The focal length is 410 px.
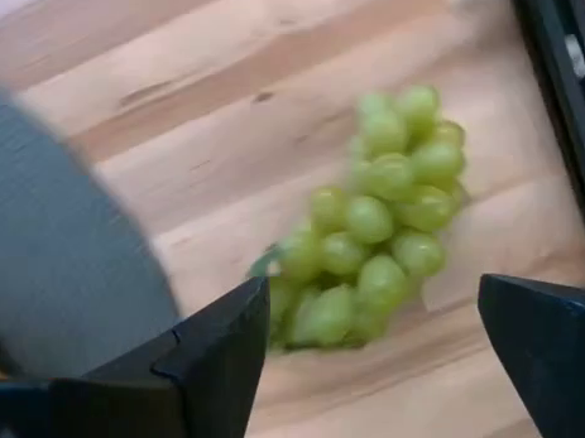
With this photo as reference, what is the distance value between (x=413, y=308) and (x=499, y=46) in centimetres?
13.8

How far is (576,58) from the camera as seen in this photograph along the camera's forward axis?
168mm

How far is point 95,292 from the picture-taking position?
0.752ft

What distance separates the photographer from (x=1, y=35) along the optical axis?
8.46 inches

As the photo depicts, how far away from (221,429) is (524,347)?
62mm

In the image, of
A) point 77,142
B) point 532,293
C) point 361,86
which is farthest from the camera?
point 77,142

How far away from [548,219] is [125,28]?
23.1 cm

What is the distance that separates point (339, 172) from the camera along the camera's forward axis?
20.5 cm

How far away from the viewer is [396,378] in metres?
0.218

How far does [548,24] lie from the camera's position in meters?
0.170

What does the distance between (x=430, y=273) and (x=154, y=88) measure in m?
0.158

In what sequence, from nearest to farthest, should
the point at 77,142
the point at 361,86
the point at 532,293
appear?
the point at 532,293 → the point at 361,86 → the point at 77,142

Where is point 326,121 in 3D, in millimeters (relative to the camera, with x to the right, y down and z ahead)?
(17, -48, 202)

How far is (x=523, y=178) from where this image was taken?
0.633 ft

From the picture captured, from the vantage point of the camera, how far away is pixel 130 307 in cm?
22.8

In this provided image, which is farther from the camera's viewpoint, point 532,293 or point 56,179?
point 56,179

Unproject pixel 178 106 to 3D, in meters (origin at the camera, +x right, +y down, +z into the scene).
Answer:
(-0.055, -0.056, 0.209)

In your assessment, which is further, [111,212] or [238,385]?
[111,212]

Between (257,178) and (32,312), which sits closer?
(257,178)

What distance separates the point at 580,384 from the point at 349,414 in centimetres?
18.1

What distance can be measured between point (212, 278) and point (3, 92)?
13.8 centimetres

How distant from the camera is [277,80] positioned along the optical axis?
0.661 feet

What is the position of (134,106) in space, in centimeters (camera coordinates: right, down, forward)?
(-7.7, -5.6, 21.2)
